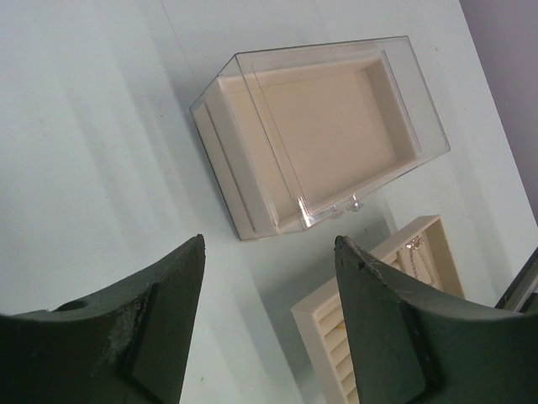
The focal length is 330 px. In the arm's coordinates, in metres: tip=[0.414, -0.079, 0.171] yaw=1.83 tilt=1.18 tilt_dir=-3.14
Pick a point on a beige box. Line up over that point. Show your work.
Beige box: pixel (307, 128)
Spot straight below the gripper: (172, 261)
Offset right in the picture ≈ 0.114 m
Offset up in the picture ≈ 0.133 m
Picture right, in the arm's axes = (cos(yaw), sin(yaw)) = (cos(1.83), sin(1.83)) = (-0.256, 0.967)
Picture up, in the arm's axes = (-sin(yaw), cos(yaw)) = (-0.967, -0.256)
Move = offset right × picture right + offset up × picture up = 0.114 × (-0.256, 0.967) + 0.133 × (-0.967, -0.256) = (-0.158, 0.076) m
New position = tip + move = (0.414, -0.079) + (-0.158, 0.076) = (0.256, -0.003) m
Distance to move = √((-0.158)² + 0.076²) = 0.175 m
Lined up already (within 0.02 m)? 0.175 ≥ 0.02, so no
